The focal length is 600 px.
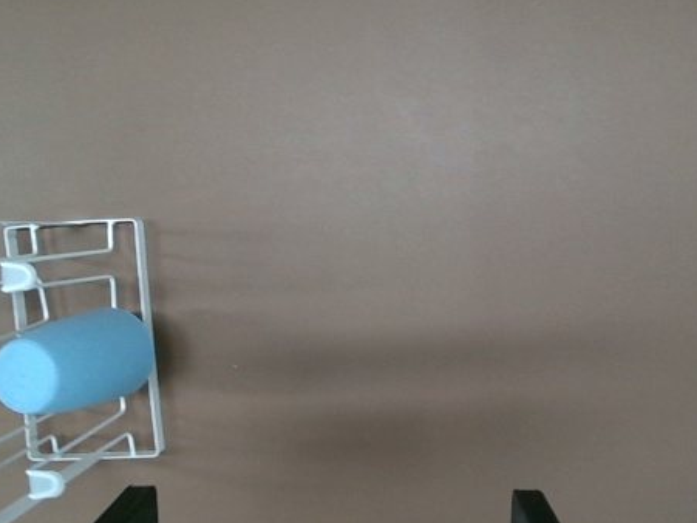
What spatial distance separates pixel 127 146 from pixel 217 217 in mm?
108

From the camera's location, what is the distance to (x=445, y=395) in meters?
0.546

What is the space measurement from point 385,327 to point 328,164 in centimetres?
15.7

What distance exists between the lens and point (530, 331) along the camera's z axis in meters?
0.532

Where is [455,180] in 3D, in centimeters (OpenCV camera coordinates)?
(9.5, -7.2, 53.2)

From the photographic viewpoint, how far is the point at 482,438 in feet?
1.785

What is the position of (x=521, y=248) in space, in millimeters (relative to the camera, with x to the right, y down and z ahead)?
(154, -12, 528)

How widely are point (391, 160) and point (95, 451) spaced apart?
40.3cm

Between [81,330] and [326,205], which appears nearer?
[81,330]

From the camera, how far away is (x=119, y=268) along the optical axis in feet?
1.892

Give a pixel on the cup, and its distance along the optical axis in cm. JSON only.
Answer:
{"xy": [70, 364], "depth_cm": 43.7}

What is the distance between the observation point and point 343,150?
543 millimetres

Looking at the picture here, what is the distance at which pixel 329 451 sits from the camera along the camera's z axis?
0.564 meters

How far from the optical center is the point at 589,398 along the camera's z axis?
20.82 inches

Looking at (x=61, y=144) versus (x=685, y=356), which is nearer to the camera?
(x=685, y=356)

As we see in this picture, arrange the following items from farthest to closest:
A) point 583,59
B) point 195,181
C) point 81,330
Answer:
point 195,181 > point 583,59 > point 81,330

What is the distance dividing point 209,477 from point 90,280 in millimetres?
221

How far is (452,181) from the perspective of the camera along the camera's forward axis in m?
0.532
